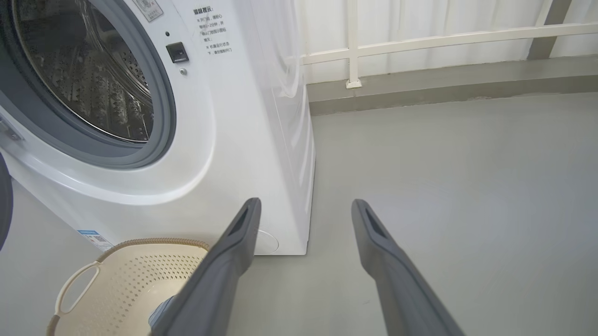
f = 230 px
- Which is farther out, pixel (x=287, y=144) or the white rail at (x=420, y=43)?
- The white rail at (x=420, y=43).
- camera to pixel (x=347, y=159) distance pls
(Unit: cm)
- 77.1 centimeters.
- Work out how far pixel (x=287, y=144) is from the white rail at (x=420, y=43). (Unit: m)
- 0.878 meters.
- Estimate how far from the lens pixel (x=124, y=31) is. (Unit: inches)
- 10.2 inches.
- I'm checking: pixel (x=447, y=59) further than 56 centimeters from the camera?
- Yes.
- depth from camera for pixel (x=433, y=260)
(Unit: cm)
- 46.4 centimeters.
